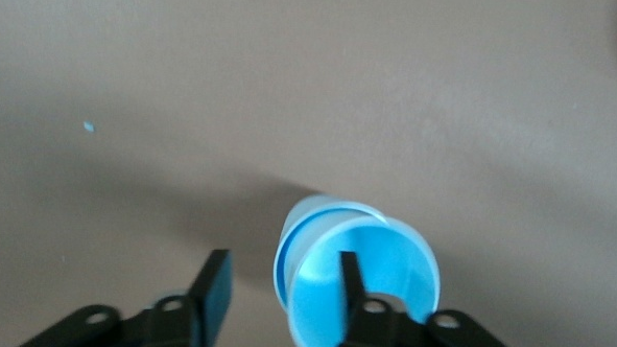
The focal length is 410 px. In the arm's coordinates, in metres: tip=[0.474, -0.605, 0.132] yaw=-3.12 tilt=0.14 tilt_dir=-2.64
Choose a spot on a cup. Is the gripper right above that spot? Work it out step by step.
Cup: at (325, 226)
Where the gripper would land: (273, 214)
Error right in the image ≈ 0.025 m
Error up in the image ≈ 0.012 m, ignoring height (the point only appears below the landing spot because of the viewpoint)
Image right, in the arm's axes = (cos(yaw), sin(yaw)) = (cos(-3.12), sin(-3.12)) = (-1.000, -0.022)
Image up, in the arm's axes = (-sin(yaw), cos(yaw)) = (0.022, -1.000)
Move = error right × image right + error up × image up = 0.025 × (-1.000, -0.022) + 0.012 × (0.022, -1.000) = (-0.025, -0.013) m
Goal = tip + move = (0.474, -0.605) + (-0.025, -0.013) = (0.449, -0.618) m
Distance to move = √((-0.025)² + (-0.013)²) = 0.028 m
Lined up (within 0.02 m)? 0.028 ≥ 0.02, so no
